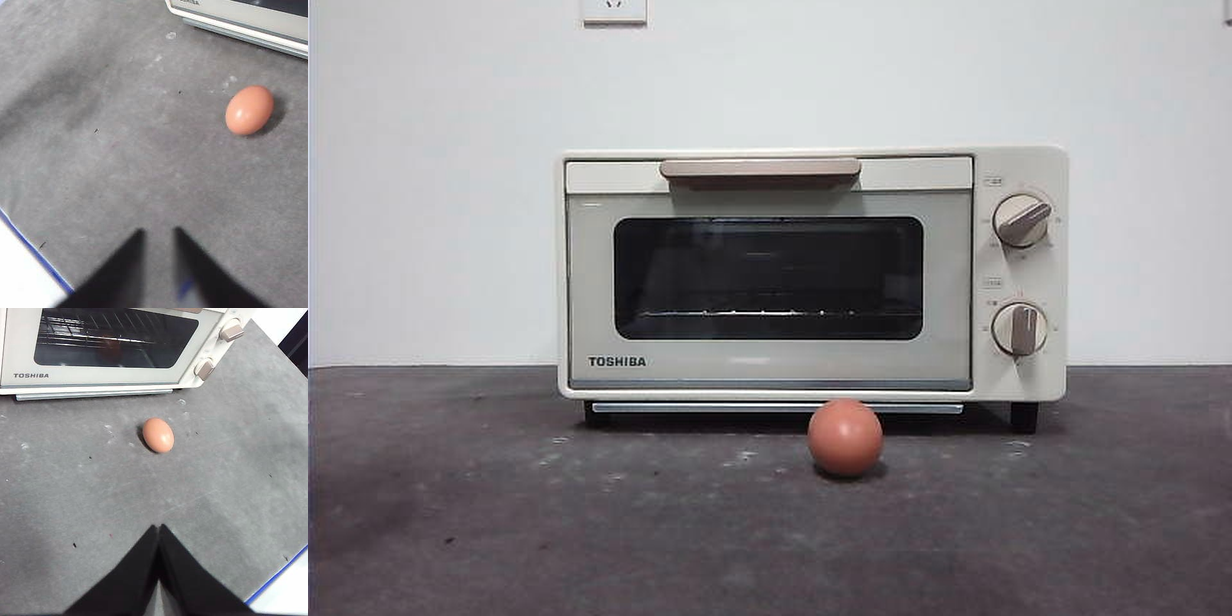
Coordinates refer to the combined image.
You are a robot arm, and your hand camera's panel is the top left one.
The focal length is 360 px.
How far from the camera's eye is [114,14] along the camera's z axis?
23.73 inches

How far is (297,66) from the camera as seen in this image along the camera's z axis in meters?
0.410

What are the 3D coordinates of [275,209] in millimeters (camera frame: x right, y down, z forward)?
(111, 52, 331)

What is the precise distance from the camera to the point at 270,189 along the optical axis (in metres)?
0.342

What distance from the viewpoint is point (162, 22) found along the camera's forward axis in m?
0.546

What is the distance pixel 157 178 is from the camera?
0.397 metres

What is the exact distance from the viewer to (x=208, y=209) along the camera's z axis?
355mm

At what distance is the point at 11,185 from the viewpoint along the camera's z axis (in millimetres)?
472

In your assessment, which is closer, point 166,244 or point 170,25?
point 166,244

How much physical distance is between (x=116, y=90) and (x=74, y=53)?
0.136 m

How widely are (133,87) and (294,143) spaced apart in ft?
0.748

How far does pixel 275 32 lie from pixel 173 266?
0.274 m

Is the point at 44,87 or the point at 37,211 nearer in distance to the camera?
the point at 37,211

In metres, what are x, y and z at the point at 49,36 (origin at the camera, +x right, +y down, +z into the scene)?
(-0.184, -0.208, 0.640)

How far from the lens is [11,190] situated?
0.466 metres

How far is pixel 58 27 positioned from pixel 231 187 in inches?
17.93
